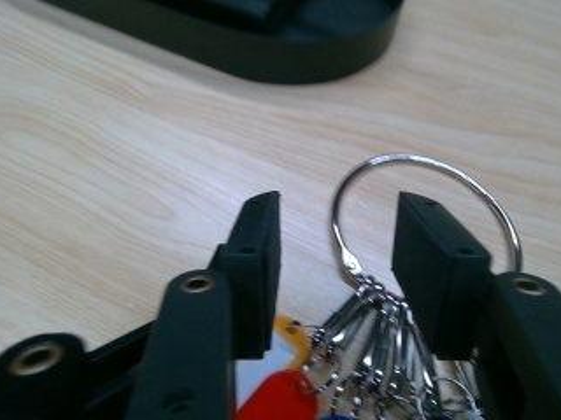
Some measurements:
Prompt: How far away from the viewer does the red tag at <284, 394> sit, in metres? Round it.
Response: 0.13

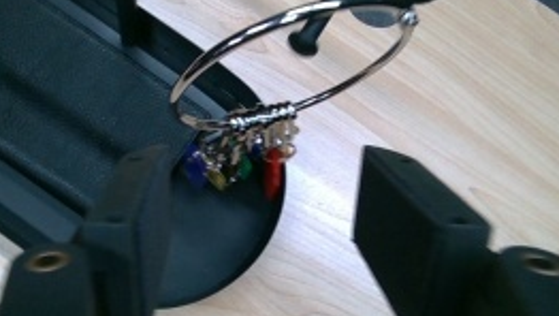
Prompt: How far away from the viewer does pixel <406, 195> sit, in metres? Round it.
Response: 0.09

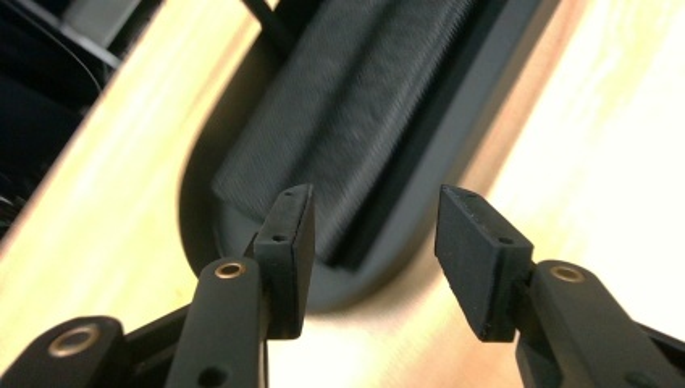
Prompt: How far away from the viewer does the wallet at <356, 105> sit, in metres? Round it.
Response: 0.18

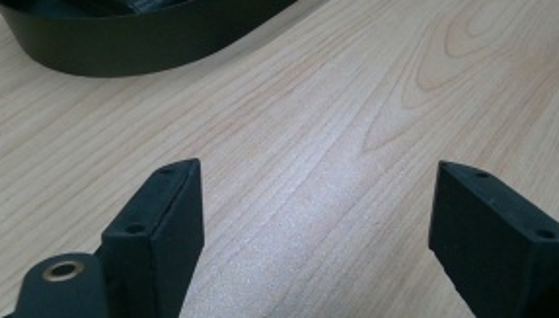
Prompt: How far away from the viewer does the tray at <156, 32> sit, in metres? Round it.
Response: 0.19

